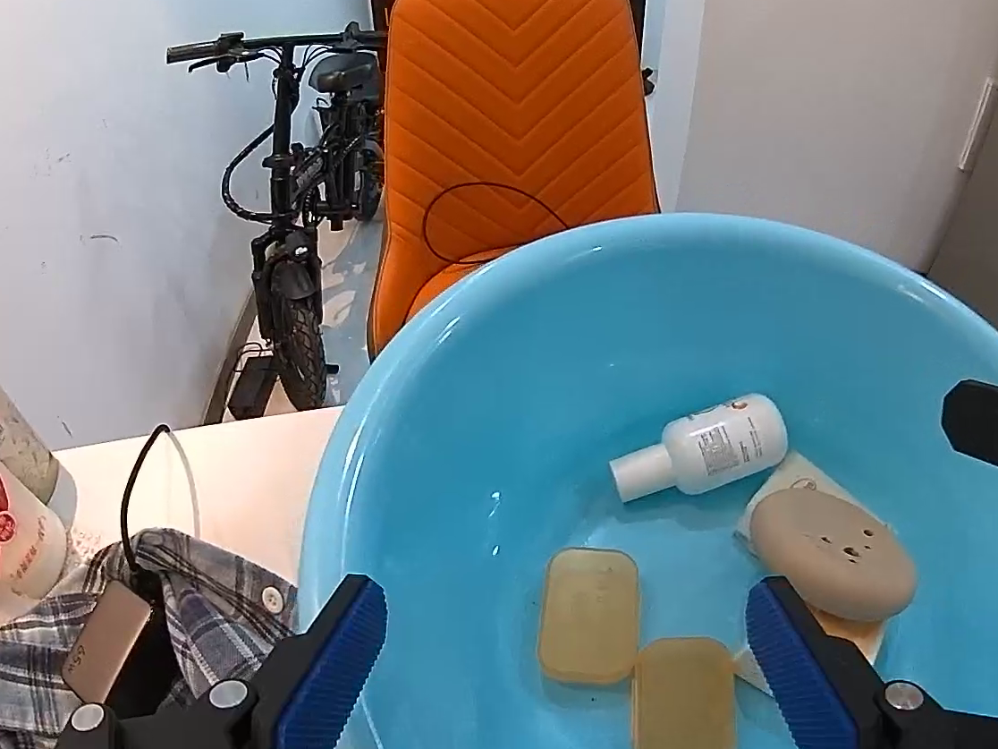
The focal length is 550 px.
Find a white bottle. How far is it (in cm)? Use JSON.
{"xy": [733, 440], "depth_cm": 25.6}
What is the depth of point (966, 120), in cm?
110.0
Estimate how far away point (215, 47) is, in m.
0.657
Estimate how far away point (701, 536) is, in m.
0.266
